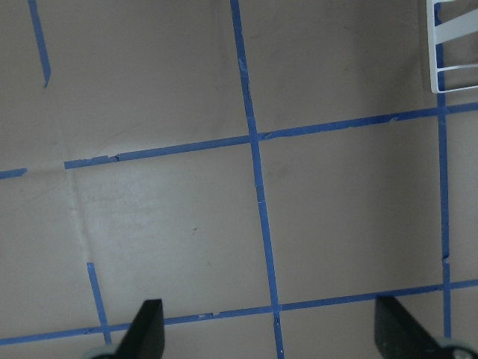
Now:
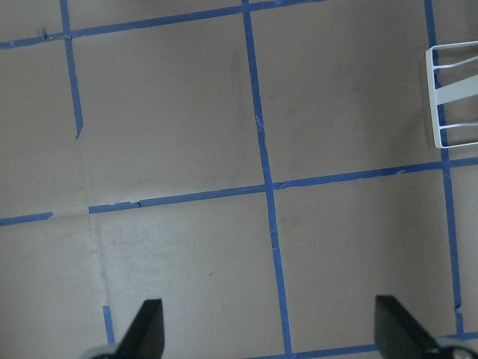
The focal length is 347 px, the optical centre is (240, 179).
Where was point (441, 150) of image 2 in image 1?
[438, 95]
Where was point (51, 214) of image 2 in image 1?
[26, 170]
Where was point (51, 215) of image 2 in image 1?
[25, 171]
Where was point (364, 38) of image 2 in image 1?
out of view
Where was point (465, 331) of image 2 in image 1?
[451, 281]
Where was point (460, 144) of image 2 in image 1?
[458, 88]
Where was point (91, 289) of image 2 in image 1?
[73, 246]
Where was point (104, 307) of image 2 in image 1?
[88, 264]
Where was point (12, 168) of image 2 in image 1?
out of view
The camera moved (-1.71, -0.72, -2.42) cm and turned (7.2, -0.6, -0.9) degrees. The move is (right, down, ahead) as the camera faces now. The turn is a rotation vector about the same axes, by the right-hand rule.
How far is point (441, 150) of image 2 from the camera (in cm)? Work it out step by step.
Same point in image 1: (438, 95)
Lens distortion: small
With the camera's turn undone = (438, 95) rotated by (-7.2, 0.6, 0.9) degrees = (439, 143)
Parallax in y = 143 - 150 = -7 px, too small to triangulate
Estimated depth: about 46.3 cm
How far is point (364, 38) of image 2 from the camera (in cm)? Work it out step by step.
Same point in image 1: out of view, so can't triangulate
Estimated depth: about 45.7 cm
